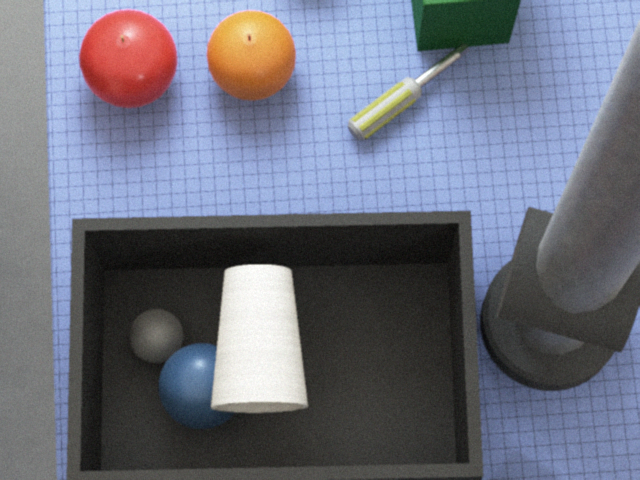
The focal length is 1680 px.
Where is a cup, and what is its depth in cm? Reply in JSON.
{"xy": [258, 343], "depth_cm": 123.9}
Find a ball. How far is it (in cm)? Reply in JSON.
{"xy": [156, 335], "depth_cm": 131.5}
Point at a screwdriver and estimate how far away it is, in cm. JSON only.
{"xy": [398, 98], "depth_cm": 139.3}
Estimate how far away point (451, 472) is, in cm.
121.0
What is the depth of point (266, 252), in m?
1.330
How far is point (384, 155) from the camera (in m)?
1.403
